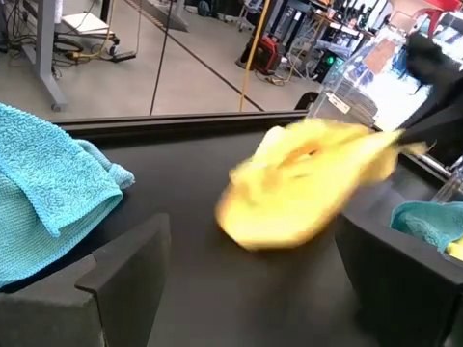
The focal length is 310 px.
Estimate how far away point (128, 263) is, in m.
0.073
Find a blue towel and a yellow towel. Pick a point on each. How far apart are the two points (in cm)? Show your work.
Blue towel: pixel (18, 186), depth ≈ 20.3 cm
Yellow towel: pixel (320, 157), depth ≈ 30.9 cm
Difference in the image plane ≈ 23.2 cm
Depth difference = 30.9 - 20.3 = 10.6 cm
Total distance = √(difference in the image plane² + depth difference²) = √(23.2² + 10.6²) = 25.5 cm
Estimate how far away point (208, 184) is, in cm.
35.4
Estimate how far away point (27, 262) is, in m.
0.193
